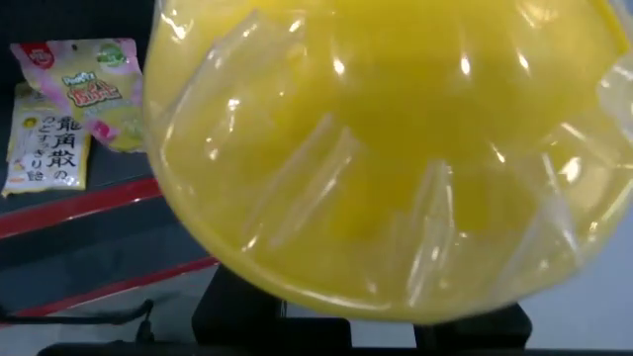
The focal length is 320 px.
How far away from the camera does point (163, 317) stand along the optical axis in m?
0.943

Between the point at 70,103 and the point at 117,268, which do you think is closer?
the point at 70,103

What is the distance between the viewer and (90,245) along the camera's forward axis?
3.069ft

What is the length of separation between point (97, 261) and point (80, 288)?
78 mm

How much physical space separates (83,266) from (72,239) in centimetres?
8.9

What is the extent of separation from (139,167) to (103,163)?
0.227 feet

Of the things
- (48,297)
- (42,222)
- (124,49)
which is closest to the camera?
(124,49)

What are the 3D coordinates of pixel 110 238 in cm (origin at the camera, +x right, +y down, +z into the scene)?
(-59.6, 17.6, 94.3)

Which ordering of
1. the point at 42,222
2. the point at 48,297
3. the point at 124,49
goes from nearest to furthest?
the point at 124,49 < the point at 42,222 < the point at 48,297

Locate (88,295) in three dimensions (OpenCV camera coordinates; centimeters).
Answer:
(-63.1, 32.6, 90.1)

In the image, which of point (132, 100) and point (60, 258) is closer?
point (132, 100)

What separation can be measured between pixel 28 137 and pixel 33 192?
10.2 cm

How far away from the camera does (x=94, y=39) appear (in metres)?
0.468

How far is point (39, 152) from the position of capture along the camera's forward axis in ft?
1.883

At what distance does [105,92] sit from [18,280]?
75.9cm

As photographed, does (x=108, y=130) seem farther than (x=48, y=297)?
No

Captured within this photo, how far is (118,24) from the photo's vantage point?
46.3 cm

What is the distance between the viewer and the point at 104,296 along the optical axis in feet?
3.024

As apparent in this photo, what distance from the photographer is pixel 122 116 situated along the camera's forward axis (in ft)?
1.766

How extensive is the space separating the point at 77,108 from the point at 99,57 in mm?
103

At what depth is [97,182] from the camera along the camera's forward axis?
0.581 metres

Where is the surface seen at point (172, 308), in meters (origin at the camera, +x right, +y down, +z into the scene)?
(-0.419, 0.382, 0.953)

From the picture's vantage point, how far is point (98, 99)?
1.677 ft
